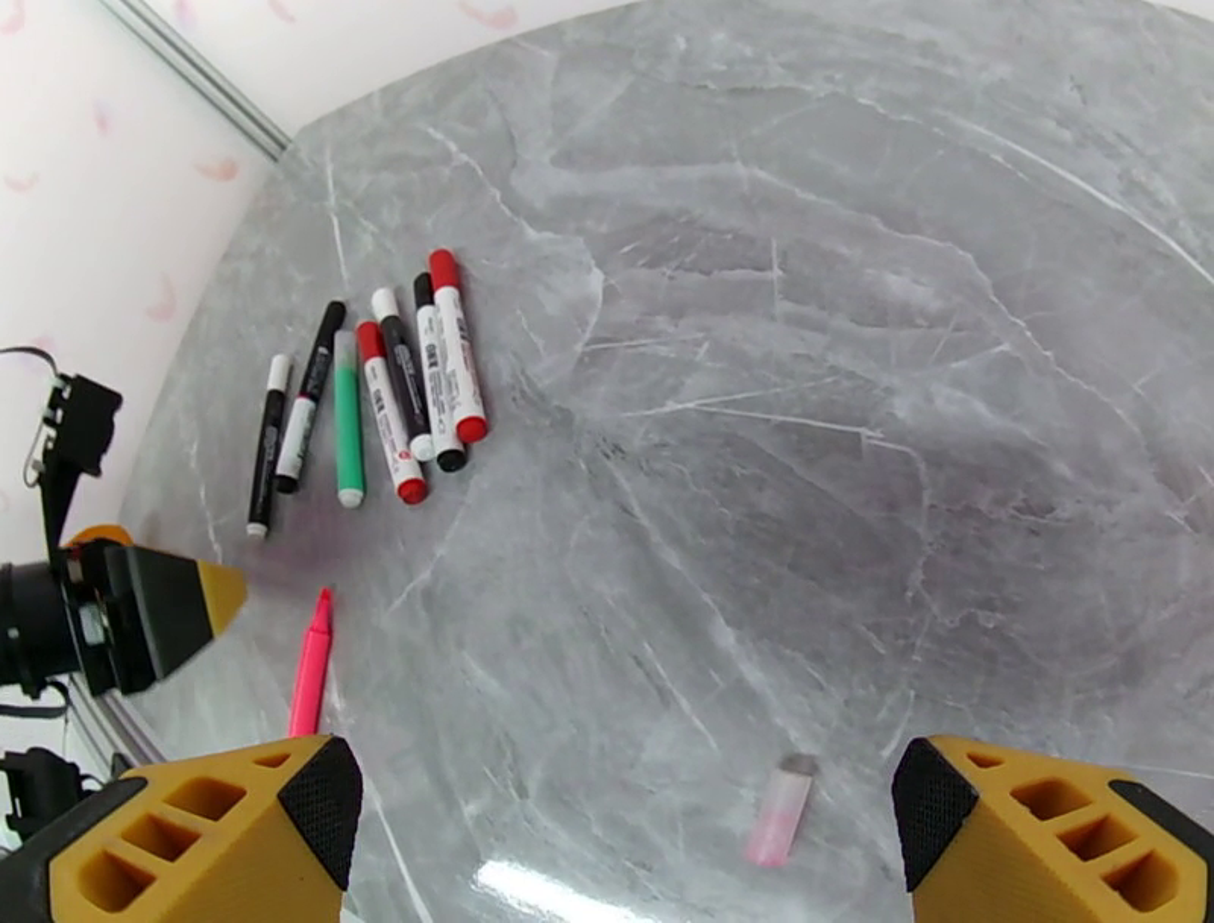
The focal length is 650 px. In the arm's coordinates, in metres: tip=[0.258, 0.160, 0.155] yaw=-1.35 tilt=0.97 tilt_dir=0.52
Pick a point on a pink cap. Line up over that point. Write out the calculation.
Pink cap: at (773, 811)
Going straight down, the gripper lands at: (793, 750)
Offset right in the image ≈ -0.006 m
Offset up in the image ≈ -0.022 m
Image right, in the arm's axes = (cos(yaw), sin(yaw)) = (cos(-1.35), sin(-1.35)) = (0.219, -0.976)
Image up, in the arm's axes = (-sin(yaw), cos(yaw)) = (0.976, 0.219)
Move = offset right * image right + offset up * image up = -0.006 * (0.219, -0.976) + (-0.022) * (0.976, 0.219) = (-0.023, 0.001) m
Target = tip + move = (0.258, 0.160) + (-0.023, 0.001) = (0.235, 0.161) m
Length of the move = sqrt((-0.023)^2 + 0.001^2) = 0.023 m
Lined up before the move (within 0.02 m)? 0.023 >= 0.02, so no
